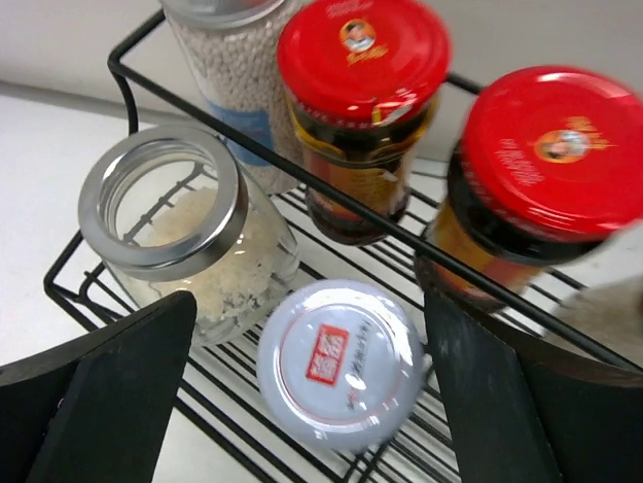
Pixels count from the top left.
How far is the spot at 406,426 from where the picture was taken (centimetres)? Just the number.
34.0

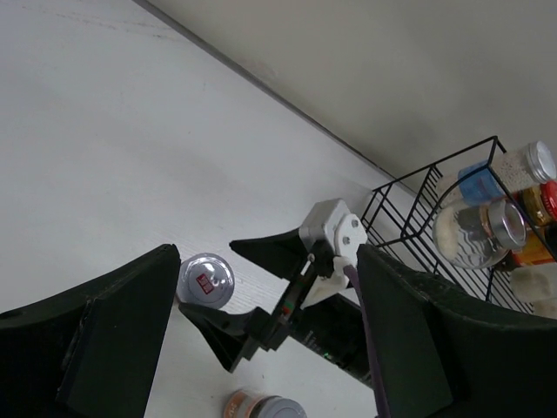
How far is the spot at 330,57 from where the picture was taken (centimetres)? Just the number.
54.8

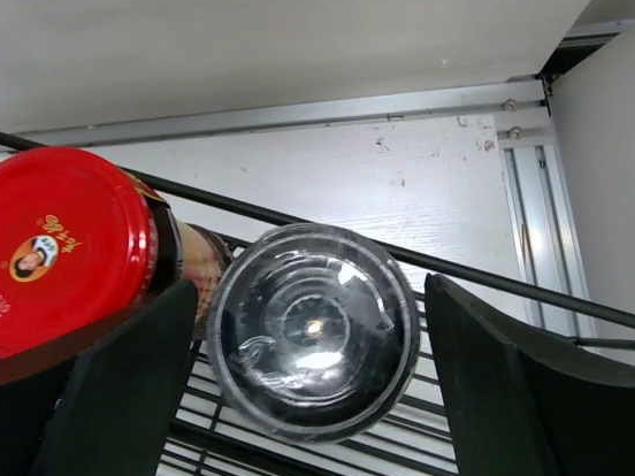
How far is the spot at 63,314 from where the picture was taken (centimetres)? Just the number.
12.2

